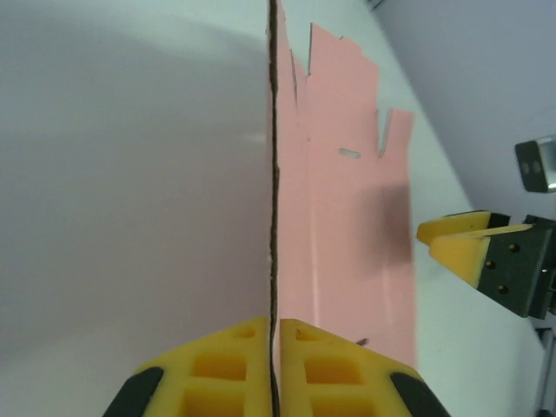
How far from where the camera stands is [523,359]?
0.491 m

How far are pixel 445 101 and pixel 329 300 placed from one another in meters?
0.519

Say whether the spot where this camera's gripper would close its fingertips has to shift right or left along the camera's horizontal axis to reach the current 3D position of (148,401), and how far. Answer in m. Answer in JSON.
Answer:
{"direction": "left", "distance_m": 0.023}

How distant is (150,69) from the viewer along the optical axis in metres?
0.248

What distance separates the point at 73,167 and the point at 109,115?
0.146 feet

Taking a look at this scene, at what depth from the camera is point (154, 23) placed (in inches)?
10.49

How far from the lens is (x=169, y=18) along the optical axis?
0.279m

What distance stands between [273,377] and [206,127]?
0.227 meters

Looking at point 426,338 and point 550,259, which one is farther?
point 426,338

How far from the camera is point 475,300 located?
46.0 cm

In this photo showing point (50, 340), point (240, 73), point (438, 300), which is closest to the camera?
point (50, 340)

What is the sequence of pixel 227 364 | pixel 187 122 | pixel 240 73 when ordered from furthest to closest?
pixel 240 73 > pixel 187 122 > pixel 227 364

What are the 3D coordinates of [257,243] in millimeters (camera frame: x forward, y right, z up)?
(254, -13, -26)

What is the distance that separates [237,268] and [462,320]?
328mm

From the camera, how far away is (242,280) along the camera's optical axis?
233 mm

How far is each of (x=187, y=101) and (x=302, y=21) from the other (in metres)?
0.256

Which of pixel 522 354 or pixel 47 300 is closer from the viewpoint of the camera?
pixel 47 300

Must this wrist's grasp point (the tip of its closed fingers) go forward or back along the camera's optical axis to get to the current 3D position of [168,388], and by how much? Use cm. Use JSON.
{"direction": "back", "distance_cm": 3.5}

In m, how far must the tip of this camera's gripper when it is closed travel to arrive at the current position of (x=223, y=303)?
0.131

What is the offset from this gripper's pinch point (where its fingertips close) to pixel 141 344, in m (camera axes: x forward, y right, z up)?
(0.084, -0.072, -0.037)

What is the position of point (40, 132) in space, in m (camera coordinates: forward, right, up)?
(0.183, -0.128, 0.041)

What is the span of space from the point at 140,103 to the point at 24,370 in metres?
0.166

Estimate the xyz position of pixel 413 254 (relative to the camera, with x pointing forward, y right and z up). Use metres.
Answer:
(0.389, 0.158, -0.052)

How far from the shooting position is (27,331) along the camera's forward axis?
0.150 metres

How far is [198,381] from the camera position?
0.199 feet

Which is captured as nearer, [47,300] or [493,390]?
[47,300]

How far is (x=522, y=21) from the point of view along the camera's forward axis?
0.526 m
